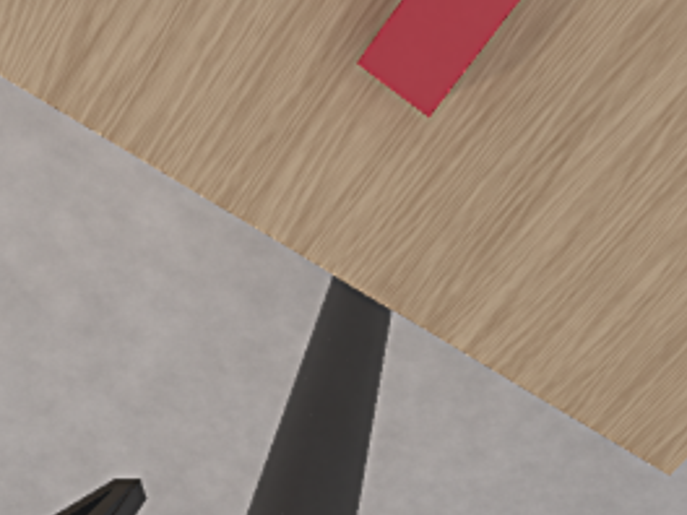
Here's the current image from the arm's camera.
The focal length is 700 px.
what is the distance from camera to point <227, 277> minus the distance to the block at pixel <448, 14>
[A] 35.7cm [B] 143.2cm [C] 90.1cm [D] 56.7cm
=> C
what is the distance from camera to point <42, 209> minus the distance to point <539, 89>
[A] 172.9cm [B] 121.3cm [C] 85.1cm
=> C
what is the distance from camera to point <368, 391> minus the distance to point <474, 277>
[A] 8.6cm [B] 52.4cm [C] 15.8cm [D] 28.7cm
=> D
what is the distance from camera to point <71, 459> minus the distance to point <256, 141>
[A] 102.3cm [B] 207.4cm
=> A
The block at pixel <448, 14> to point <71, 459>, how far?
[A] 87.3cm [B] 132.1cm
=> B
